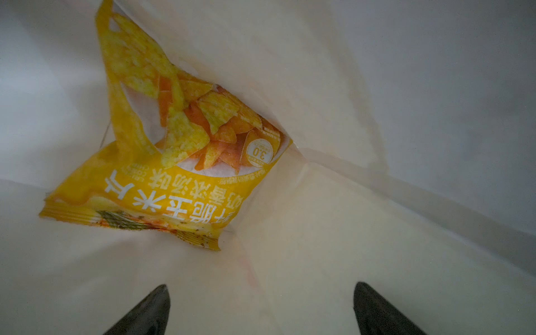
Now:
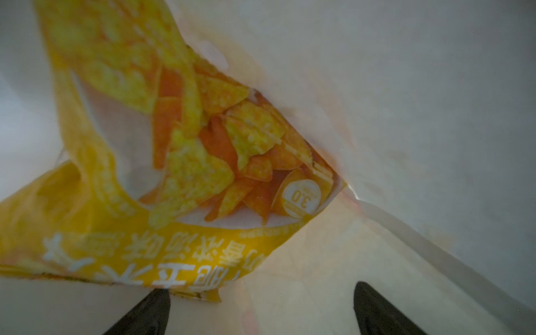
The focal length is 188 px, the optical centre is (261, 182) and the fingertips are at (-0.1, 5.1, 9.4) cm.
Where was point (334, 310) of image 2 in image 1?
[309, 240]
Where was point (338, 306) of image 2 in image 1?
[311, 236]
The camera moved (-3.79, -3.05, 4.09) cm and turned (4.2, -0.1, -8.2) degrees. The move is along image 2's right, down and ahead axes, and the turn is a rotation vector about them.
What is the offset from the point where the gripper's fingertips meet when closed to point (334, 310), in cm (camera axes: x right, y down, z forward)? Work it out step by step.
Same point in image 1: (309, 240)
Lens distortion: small, but non-square pixels can throw off triangulation
Estimated depth ≈ 21.5 cm
Right of the camera ≈ 8.5 cm
Down from the camera ≈ 13.7 cm
Offset = (right, down, depth) − fingertips = (8.5, 13.7, 21.5) − (-0.1, 5.1, 9.4) = (8.6, 8.6, 12.1) cm
Between the fingers? no
